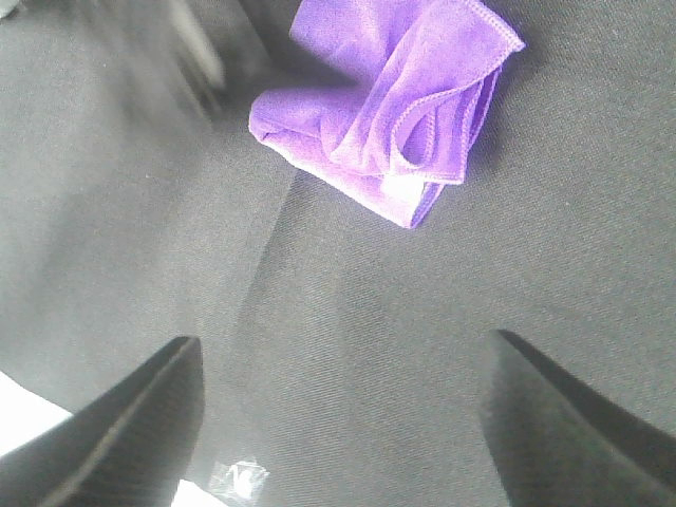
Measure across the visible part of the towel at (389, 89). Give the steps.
True size ≈ 12.8 cm
Endpoints: (308, 50), (479, 132)
Size in pixels = √((479 − 308)² + (132 − 50)²) = 190 px
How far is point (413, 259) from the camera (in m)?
0.341
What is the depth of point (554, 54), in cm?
30.9
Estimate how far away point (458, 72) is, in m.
0.283
